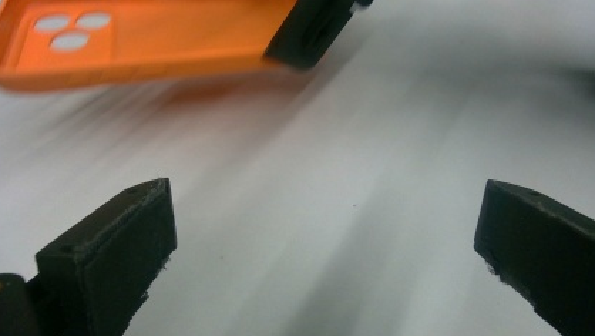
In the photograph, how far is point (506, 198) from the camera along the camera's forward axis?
0.078m

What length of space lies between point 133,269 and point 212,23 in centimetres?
14.3

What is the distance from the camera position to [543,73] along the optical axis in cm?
23.9

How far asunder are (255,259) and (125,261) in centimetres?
8.4

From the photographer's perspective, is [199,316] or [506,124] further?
[506,124]

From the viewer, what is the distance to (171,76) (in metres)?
0.140

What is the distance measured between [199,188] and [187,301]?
5.6cm

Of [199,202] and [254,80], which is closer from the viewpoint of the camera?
[199,202]

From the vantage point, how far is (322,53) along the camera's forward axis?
0.140 m

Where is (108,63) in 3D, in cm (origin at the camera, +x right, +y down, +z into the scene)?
(-8.1, -4.5, 13.1)

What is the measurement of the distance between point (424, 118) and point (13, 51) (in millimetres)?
219

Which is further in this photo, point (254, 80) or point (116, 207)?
point (254, 80)

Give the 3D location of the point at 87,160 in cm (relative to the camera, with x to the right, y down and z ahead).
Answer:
(-11.4, -0.4, 16.6)

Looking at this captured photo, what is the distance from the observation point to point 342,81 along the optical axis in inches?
8.51

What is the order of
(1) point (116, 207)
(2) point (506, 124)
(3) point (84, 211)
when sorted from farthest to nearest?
1. (2) point (506, 124)
2. (3) point (84, 211)
3. (1) point (116, 207)

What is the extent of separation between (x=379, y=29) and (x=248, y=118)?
14.6 cm

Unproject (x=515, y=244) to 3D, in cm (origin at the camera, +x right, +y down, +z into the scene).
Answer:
(5.4, 1.9, 7.6)

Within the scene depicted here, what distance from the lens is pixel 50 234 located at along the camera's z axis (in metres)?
0.143

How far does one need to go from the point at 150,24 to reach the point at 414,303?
18.9cm

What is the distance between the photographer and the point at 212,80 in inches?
8.19

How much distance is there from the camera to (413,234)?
0.155 metres

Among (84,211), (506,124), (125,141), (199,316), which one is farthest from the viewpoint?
(506,124)

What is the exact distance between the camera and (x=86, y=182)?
15.9cm
